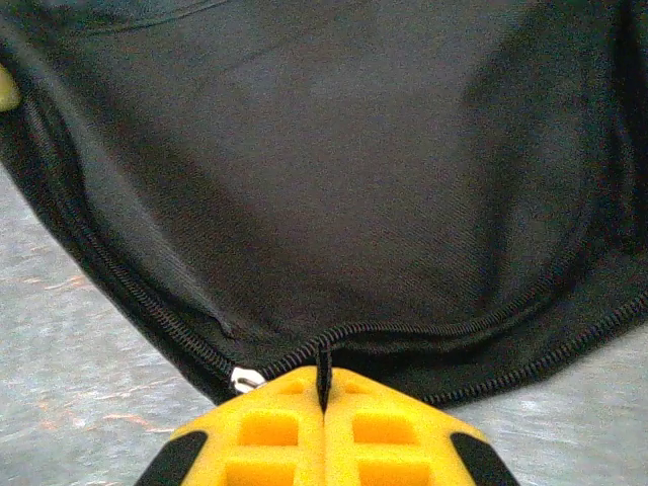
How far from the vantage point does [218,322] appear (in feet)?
0.605

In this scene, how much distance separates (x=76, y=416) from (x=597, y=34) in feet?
1.279

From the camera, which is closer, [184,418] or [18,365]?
[184,418]

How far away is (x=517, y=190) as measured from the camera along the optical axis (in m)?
0.190

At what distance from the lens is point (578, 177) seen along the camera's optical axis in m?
0.188

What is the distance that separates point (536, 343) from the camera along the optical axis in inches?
7.16

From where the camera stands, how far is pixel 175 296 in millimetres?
185

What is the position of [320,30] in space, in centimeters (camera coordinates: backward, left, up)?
(-21.2, 0.4, 11.2)

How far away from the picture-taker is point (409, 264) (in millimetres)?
191

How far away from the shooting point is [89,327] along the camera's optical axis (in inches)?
11.38

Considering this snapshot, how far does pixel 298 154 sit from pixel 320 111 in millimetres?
25

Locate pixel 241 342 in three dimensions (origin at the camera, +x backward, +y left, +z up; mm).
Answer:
(-180, 39, -47)

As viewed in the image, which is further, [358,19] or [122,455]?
[122,455]

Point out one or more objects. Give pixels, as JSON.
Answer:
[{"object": "silver slider", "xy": [244, 380]}]

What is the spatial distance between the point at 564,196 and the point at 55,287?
13.83 inches

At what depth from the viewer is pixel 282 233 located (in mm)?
203

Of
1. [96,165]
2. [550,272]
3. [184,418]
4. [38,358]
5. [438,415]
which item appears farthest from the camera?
[38,358]
